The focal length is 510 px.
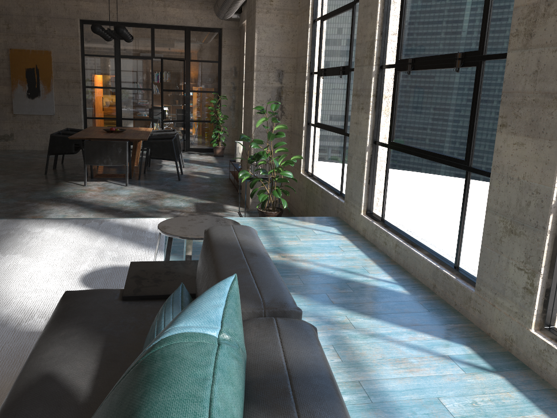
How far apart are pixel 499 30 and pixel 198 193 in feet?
19.7

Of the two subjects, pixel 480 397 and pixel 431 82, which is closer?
pixel 480 397

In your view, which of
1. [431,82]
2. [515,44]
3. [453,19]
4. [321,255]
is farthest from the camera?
[321,255]

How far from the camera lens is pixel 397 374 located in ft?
7.50

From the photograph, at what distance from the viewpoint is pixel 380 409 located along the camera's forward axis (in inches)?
79.8

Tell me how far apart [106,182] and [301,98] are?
4013 millimetres

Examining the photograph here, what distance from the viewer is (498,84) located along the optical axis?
273 cm

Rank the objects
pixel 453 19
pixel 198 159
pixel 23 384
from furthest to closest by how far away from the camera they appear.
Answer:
1. pixel 198 159
2. pixel 453 19
3. pixel 23 384

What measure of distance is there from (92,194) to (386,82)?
5211 millimetres

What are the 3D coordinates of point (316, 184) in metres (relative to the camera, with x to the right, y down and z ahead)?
(0.44, -0.28, 5.93)

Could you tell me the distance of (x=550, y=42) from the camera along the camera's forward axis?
7.39 feet

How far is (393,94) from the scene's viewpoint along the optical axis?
13.1ft

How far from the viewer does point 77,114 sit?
40.7 feet

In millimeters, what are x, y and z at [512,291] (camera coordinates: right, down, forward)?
(1145, 401, 2516)

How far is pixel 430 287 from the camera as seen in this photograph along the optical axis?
331 cm

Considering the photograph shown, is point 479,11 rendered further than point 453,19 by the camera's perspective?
No

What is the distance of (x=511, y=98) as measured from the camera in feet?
8.24

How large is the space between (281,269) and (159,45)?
1056 centimetres

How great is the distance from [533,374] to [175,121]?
11.6 m

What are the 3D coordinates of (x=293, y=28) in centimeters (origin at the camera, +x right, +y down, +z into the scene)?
(20, -241, 679)

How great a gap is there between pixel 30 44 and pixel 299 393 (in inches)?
515

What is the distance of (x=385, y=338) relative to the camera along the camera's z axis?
2613 mm
